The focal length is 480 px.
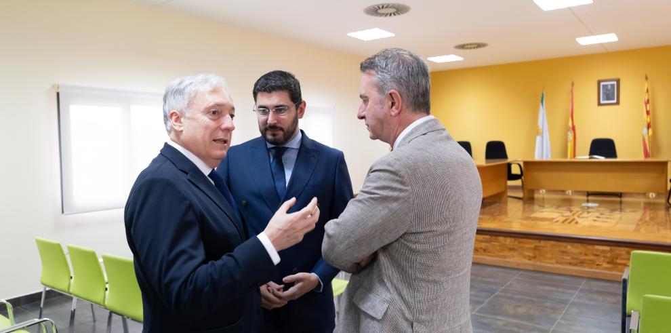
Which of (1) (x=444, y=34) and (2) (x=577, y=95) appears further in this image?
(2) (x=577, y=95)

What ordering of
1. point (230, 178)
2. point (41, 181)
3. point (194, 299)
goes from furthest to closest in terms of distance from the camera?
1. point (41, 181)
2. point (230, 178)
3. point (194, 299)

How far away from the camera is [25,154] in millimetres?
4719

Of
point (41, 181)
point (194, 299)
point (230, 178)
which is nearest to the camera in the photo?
point (194, 299)

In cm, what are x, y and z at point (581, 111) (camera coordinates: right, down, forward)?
(526, -117, 1030)

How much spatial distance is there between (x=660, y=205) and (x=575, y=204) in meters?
1.29

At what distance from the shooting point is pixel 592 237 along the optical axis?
529 cm

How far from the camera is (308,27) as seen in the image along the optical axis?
732 cm

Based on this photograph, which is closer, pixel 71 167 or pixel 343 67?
pixel 71 167

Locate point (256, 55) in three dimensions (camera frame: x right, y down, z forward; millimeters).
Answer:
(-1231, -1733, 7516)

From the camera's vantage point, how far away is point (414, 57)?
4.49 feet

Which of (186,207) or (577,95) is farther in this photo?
(577,95)

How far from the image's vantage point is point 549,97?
10.6m

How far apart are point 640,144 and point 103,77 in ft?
32.2

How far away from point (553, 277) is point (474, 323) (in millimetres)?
1834

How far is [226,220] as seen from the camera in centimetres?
133

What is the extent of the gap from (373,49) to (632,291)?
23.5 feet

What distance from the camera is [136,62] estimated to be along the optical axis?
18.8ft

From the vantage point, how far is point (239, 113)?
718cm

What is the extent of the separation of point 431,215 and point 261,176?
897mm

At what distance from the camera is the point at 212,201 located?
1322 millimetres

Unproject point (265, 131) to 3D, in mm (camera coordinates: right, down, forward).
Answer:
(-285, -143, 1958)

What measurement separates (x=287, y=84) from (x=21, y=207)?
4017 mm
